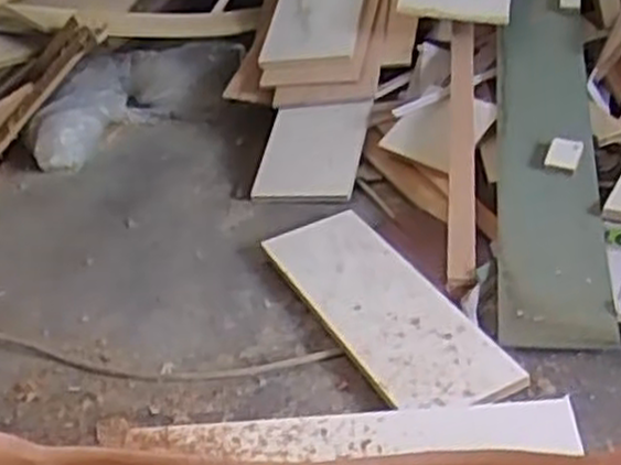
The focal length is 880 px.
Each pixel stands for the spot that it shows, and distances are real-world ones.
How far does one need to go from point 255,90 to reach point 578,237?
0.718 metres

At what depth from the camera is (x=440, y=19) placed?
1.586 m

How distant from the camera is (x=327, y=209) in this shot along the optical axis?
4.845 ft

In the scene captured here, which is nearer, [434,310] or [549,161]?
[434,310]

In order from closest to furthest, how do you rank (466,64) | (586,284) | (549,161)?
(586,284) → (549,161) → (466,64)

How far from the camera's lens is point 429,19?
63.89 inches

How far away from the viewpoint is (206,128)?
1.829m

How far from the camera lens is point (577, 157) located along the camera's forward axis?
1.353 m

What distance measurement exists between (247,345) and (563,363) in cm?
43.0

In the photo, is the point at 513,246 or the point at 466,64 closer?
the point at 513,246

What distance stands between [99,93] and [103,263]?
0.480m

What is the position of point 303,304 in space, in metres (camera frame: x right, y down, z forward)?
(-0.010, 0.107, 1.296)

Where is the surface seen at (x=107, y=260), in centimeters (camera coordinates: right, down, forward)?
(-33.2, 4.6, 145.3)

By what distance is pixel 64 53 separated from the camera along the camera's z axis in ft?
4.592

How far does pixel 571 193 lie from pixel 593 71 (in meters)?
0.308

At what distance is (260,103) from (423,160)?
0.402 m

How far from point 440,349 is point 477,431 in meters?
0.395

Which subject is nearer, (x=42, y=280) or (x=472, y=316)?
(x=472, y=316)

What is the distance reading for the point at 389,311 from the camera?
1.197 meters

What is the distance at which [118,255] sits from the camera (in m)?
1.458

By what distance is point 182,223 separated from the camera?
4.970ft

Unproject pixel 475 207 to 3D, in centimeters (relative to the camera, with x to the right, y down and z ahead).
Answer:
(25.6, -3.8, 135.0)

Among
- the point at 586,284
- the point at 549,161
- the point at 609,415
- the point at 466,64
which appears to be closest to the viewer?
the point at 609,415
